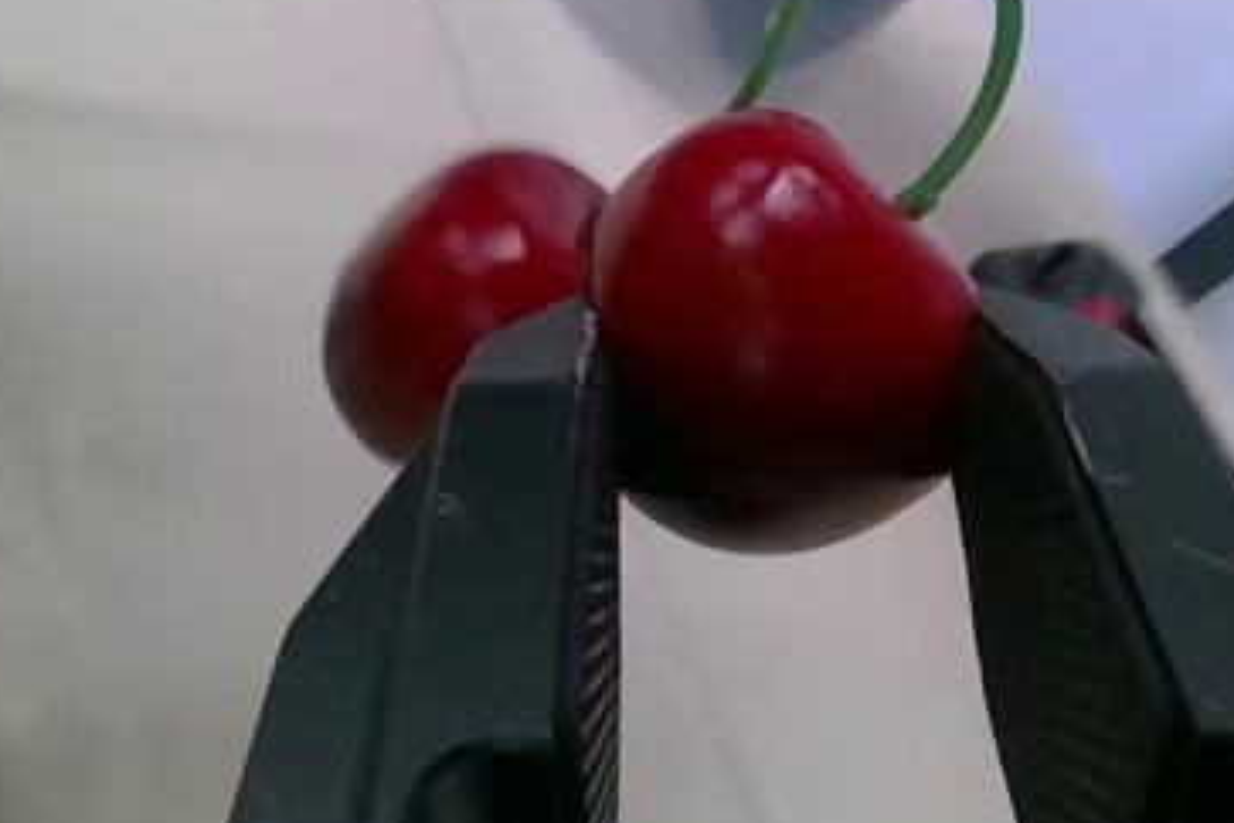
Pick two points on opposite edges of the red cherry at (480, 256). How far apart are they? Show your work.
Physical size ≈ 2.7 cm
Edges: (334, 397), (572, 168)
Size in pixels = sqrt((572 - 334)^2 + (397 - 168)^2) = 330 px
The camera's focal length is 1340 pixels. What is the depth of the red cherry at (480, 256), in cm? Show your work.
Distance = focal length * physical size / size in pixels = 1340 * 2.7 / 330 = 11.0 cm
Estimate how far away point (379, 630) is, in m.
0.064
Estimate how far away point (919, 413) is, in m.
0.088
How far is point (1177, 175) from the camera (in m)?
0.806
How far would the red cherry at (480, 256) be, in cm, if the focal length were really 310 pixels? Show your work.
Distance = focal length * physical size / size in pixels = 310 * 2.7 / 330 = 2.5 cm
